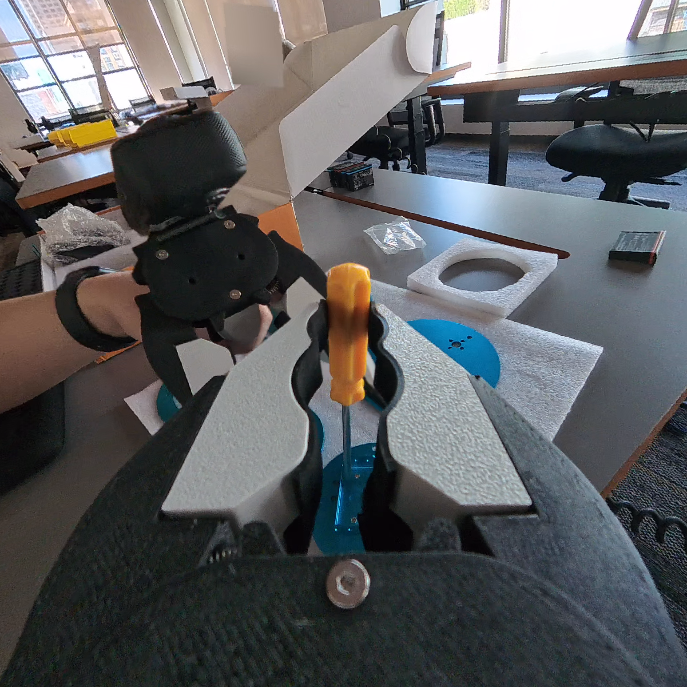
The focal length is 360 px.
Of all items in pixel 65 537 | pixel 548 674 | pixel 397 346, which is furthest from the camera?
pixel 65 537

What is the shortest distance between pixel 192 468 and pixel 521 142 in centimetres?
392.5

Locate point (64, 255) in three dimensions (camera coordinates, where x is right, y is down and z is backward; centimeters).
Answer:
(-35.7, -11.7, -46.6)

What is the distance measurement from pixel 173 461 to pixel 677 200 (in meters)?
2.659

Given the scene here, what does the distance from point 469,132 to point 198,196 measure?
4.167 m

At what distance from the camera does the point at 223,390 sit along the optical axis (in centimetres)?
9.1

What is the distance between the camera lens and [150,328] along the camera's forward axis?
19.0cm

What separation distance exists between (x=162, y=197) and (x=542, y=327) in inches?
12.05

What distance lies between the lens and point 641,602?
5.1 centimetres

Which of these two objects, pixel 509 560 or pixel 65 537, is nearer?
pixel 509 560

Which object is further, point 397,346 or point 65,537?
point 65,537

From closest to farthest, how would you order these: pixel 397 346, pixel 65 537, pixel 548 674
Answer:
pixel 548 674, pixel 397 346, pixel 65 537

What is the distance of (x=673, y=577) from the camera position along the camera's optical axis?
705 millimetres

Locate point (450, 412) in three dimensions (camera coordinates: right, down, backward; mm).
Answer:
(25, 15, -83)

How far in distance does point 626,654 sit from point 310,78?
882mm

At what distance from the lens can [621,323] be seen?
29.7 centimetres

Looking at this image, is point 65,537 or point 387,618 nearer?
point 387,618

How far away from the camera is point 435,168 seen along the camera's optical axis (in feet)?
9.896

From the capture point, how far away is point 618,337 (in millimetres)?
285

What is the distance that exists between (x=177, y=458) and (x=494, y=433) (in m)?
0.066

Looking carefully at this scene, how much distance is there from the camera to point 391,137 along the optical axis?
77.97 inches

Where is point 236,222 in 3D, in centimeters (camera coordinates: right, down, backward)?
(-6.3, -7.3, -20.9)

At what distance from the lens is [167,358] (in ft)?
0.620
